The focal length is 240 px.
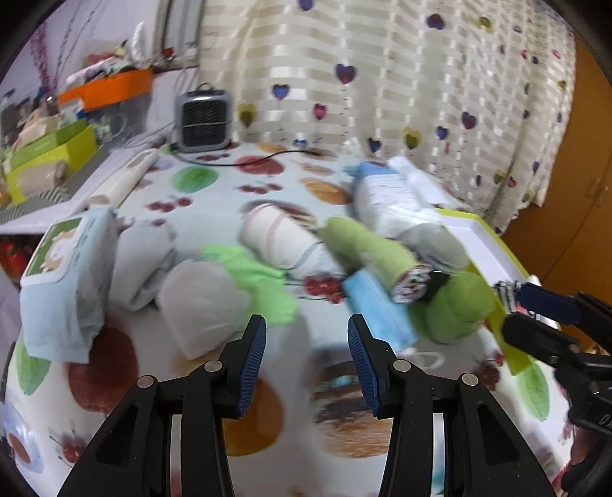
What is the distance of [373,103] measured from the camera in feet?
1.77

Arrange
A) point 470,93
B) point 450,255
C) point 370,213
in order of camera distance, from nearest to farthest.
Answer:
point 450,255
point 370,213
point 470,93

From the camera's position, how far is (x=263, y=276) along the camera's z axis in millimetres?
213

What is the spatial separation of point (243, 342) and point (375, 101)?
0.69m

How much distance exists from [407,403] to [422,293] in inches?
6.40

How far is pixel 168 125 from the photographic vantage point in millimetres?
548

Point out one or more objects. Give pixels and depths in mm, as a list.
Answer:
- blue face mask (377, 307): 184 mm
- bench (290, 412): 141 mm

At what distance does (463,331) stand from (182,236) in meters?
0.31

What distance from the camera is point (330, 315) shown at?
0.21 m

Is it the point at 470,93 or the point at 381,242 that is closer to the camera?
the point at 381,242

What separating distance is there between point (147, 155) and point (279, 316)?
406 millimetres

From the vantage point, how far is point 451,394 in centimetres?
6.1

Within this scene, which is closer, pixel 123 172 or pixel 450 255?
pixel 450 255

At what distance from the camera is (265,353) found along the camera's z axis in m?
0.17

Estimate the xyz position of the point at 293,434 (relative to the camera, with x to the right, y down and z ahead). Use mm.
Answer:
(-8, 120, 130)

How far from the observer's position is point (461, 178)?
2.384ft

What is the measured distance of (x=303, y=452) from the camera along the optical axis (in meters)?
0.12

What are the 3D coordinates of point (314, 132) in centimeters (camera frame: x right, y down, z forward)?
(2.4, -35.1, 58.5)
